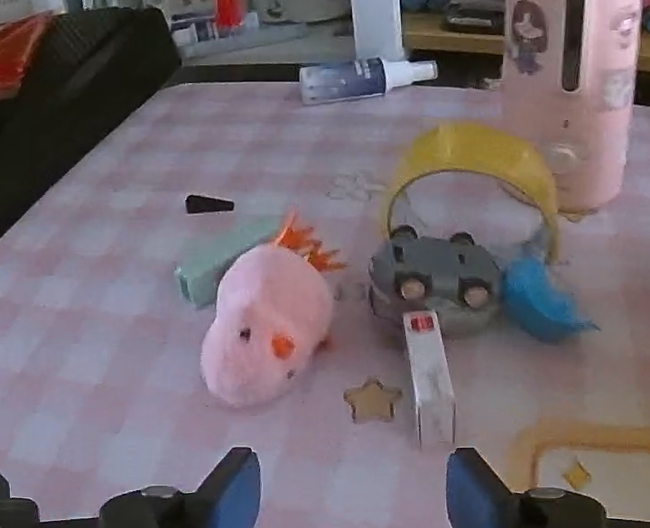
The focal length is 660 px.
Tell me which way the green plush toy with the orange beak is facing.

The plush toy with the orange beak is pink, not green, and its face is turned toward the camera.

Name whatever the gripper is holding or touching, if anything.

Nothing

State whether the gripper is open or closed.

Open

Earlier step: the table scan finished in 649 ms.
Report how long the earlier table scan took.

The table scan took 649 ms.

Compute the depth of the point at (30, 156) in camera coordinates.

501 mm

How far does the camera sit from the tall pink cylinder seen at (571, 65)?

351 mm

